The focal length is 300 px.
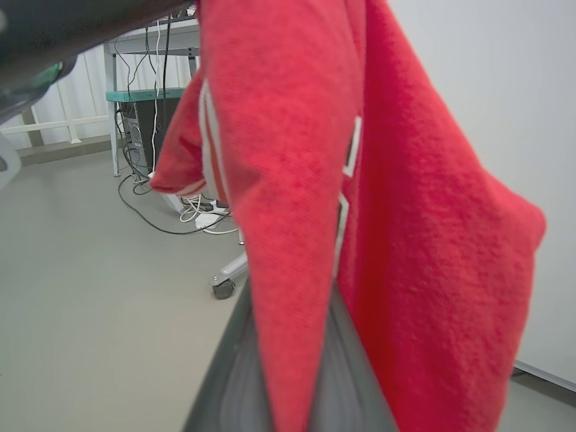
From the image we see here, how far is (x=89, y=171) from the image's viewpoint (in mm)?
2028

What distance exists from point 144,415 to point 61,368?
269mm

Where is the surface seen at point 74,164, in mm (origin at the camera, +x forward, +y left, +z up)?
(2183, 1603, 384)

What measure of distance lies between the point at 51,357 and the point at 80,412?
8.09 inches

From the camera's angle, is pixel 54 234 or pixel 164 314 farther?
pixel 54 234

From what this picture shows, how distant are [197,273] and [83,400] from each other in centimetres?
46.0

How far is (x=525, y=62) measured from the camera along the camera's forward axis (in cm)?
44.5

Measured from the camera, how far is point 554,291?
1.737ft

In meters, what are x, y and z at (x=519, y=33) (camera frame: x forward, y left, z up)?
(0.436, -0.364, 0.288)

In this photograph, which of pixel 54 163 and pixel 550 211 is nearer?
pixel 550 211

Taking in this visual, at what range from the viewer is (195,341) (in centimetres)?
76.1

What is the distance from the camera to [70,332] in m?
0.784

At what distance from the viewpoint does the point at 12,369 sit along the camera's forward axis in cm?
68.1

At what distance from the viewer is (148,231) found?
126.9 cm

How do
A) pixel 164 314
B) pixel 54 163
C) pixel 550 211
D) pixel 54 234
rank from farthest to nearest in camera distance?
pixel 54 163
pixel 54 234
pixel 164 314
pixel 550 211

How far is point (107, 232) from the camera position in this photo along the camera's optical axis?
1263mm

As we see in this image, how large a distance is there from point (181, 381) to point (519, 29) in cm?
92.8

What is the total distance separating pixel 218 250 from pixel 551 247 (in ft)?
3.229

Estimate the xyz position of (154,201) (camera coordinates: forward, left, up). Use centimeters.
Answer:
(154.6, 70.2, 7.3)

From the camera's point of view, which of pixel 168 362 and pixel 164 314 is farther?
pixel 164 314

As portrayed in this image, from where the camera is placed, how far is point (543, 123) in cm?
45.7

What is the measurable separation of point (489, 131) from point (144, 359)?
89.1 cm

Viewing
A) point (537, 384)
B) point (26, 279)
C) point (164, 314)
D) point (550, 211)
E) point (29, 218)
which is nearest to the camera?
point (550, 211)
